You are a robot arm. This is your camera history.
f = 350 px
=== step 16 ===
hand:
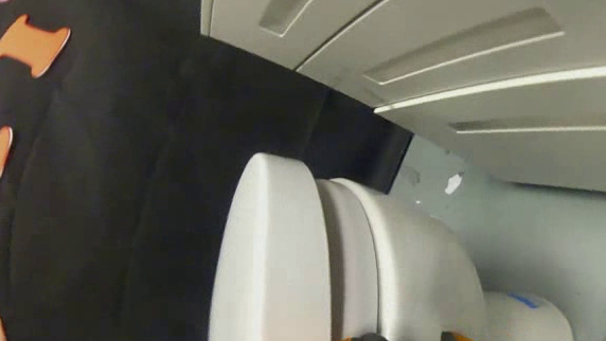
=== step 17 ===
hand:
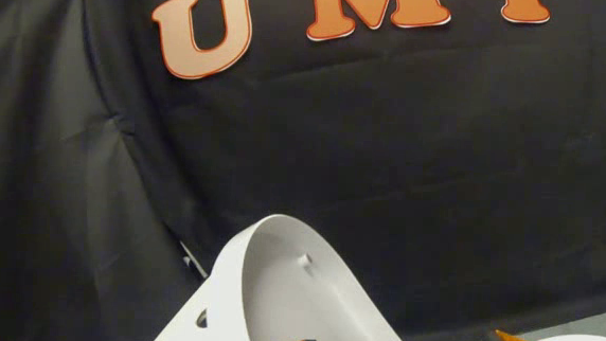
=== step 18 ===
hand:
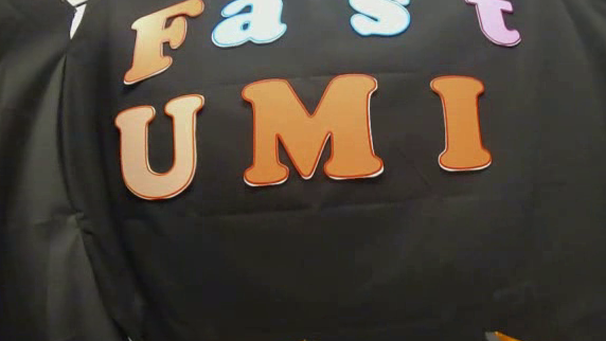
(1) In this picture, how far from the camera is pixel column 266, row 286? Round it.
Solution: 0.92 m
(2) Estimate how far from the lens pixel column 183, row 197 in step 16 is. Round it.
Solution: 0.90 m
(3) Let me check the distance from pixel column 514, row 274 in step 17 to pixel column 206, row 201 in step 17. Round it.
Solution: 1.03 m
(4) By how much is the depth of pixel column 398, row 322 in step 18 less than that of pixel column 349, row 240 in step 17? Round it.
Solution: 0.14 m
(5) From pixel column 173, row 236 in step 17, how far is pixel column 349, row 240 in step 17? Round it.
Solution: 0.56 m
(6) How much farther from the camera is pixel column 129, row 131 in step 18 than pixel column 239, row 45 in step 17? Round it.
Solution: 0.15 m
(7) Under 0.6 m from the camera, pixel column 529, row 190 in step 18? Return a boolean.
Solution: false
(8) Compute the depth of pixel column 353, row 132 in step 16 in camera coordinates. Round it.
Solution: 1.04 m
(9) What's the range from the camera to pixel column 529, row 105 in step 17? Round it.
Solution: 0.79 m
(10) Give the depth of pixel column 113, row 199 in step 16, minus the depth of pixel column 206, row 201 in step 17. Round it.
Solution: -0.27 m
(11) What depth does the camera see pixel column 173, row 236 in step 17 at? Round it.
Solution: 1.05 m
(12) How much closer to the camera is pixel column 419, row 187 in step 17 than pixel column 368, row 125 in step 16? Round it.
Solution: 0.15 m
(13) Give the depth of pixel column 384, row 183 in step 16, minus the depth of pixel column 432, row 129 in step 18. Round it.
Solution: 0.19 m
